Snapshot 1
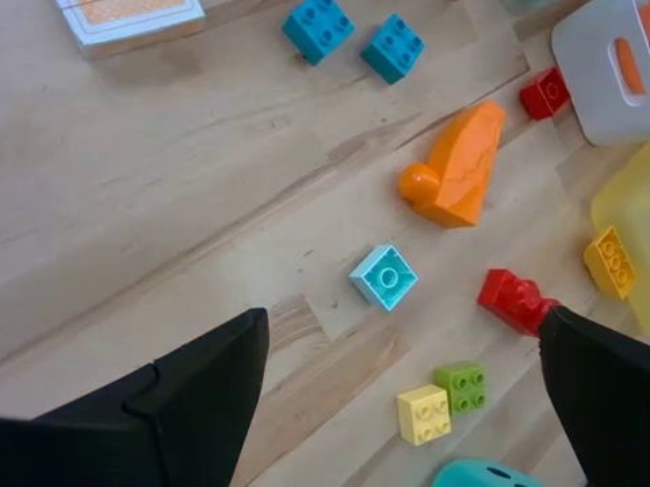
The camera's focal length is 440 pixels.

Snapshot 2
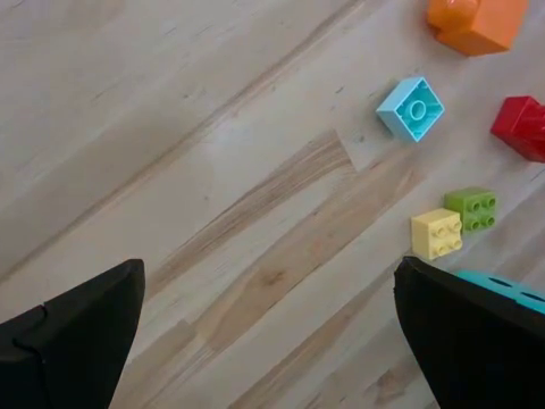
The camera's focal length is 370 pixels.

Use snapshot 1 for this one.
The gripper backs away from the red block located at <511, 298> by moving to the left.
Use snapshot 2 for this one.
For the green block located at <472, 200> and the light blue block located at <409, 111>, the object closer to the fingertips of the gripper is the light blue block.
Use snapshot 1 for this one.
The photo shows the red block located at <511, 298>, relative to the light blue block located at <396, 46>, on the right.
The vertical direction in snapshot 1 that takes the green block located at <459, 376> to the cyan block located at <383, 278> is up.
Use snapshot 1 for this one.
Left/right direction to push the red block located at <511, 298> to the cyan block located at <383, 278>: left.
